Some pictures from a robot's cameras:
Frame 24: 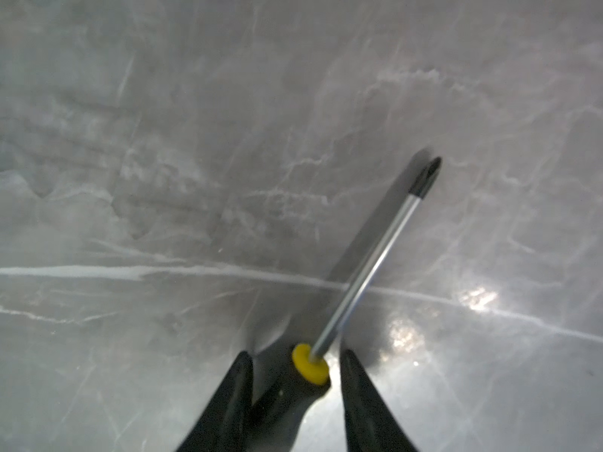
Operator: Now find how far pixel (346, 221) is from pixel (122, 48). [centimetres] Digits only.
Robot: 9.3
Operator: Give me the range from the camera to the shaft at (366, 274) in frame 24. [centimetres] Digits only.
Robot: 9.0
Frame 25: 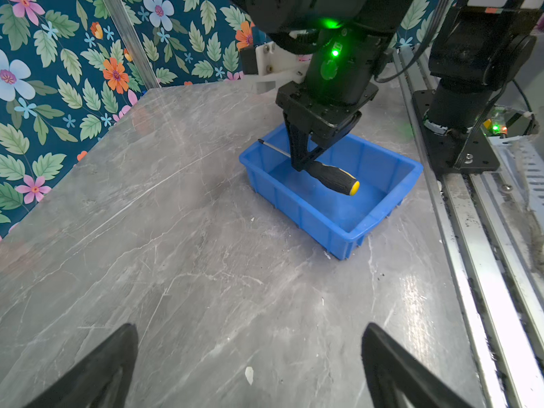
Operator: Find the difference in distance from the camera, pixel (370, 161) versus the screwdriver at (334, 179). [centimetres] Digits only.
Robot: 6.1
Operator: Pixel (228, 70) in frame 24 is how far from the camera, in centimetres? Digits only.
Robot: 8.0
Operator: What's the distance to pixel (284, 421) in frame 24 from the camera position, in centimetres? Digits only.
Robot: 8.7
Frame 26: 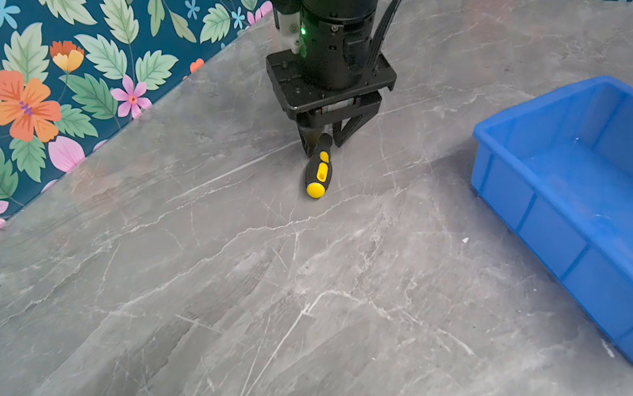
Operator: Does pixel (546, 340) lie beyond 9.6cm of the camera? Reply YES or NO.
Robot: YES
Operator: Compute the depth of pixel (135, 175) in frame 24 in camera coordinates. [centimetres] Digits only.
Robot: 8.8
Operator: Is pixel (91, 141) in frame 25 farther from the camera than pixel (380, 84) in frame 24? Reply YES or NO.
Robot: YES
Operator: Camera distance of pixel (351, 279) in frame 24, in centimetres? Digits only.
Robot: 9.1
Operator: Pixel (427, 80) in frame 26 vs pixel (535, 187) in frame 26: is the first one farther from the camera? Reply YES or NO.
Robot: YES
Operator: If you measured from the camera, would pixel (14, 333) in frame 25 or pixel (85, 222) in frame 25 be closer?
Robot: pixel (14, 333) in frame 25
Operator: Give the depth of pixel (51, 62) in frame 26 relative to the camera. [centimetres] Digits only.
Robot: 44.7
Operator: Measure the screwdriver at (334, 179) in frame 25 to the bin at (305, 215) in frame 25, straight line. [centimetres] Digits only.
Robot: 5.3
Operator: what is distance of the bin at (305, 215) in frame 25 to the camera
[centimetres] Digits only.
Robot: 28.2
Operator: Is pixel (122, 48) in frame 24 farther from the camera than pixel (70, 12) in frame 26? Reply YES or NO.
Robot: NO
